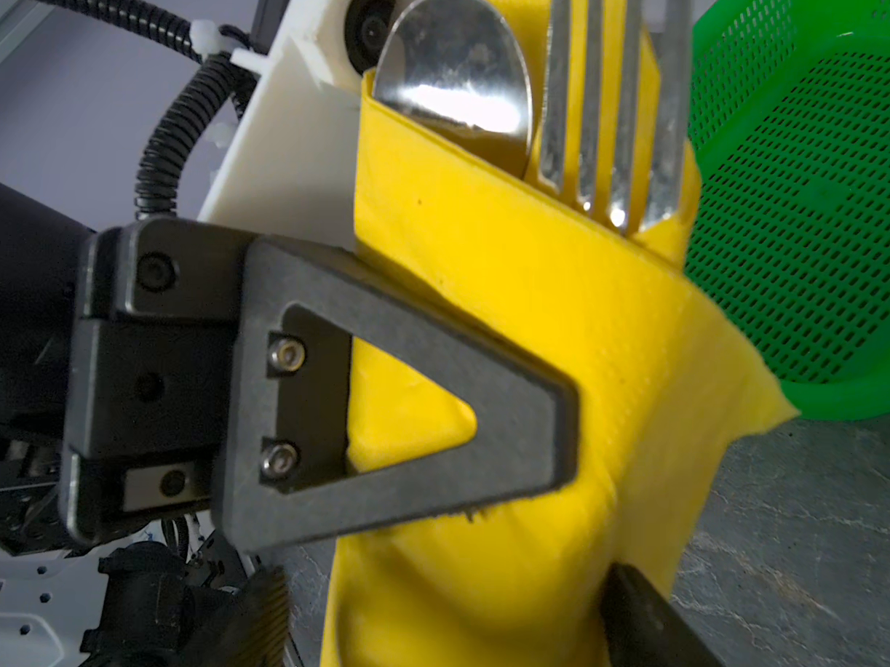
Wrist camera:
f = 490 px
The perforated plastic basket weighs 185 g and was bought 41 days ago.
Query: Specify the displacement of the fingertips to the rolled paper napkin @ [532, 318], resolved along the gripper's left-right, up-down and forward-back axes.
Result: The fingertips need to go 15mm right, 51mm up and 9mm forward.
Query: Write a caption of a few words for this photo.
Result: Robot gripper holding napkin-wrapped cutlery
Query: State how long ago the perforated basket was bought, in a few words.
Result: 41 days ago
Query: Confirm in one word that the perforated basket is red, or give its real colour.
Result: Green
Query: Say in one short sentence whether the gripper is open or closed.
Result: The gripper is closed on the yellow napkin.
